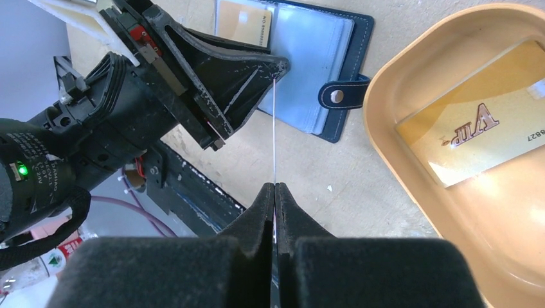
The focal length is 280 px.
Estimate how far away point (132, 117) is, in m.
0.176
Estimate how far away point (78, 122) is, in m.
0.169
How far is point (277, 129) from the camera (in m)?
0.285
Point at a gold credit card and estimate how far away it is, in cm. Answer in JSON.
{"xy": [479, 126], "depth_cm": 17.0}
